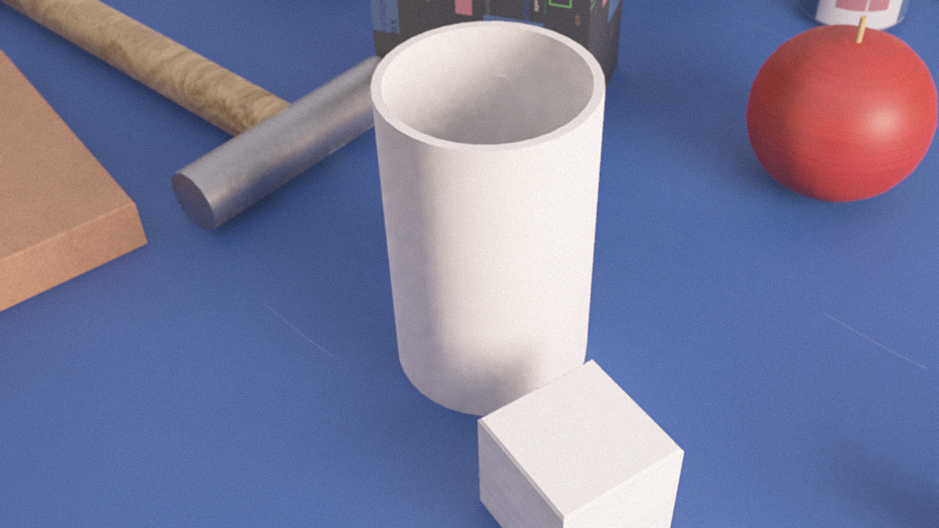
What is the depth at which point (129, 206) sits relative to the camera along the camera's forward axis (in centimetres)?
41.2

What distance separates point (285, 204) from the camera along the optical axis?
0.444 m

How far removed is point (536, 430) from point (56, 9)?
0.362 metres

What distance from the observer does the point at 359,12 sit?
0.559 metres

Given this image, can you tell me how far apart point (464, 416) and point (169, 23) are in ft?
1.007

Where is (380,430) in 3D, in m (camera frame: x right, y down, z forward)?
(-0.030, 0.056, 0.356)

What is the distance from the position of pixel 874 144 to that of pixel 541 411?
0.583 ft

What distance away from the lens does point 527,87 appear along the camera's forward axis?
34.2 cm

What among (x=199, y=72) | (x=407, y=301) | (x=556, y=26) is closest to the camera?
(x=407, y=301)

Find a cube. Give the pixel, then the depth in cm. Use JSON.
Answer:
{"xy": [577, 458], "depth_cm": 29.4}

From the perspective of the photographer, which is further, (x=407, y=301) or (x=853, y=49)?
(x=853, y=49)

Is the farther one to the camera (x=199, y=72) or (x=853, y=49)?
(x=199, y=72)

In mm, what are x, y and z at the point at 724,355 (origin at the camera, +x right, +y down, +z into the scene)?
(90, 32, 376)

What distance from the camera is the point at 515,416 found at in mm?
306

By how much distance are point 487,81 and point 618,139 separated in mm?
141

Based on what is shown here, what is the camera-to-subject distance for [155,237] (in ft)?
1.413

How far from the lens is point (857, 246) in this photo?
41.6cm

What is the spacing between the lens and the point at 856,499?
331 millimetres
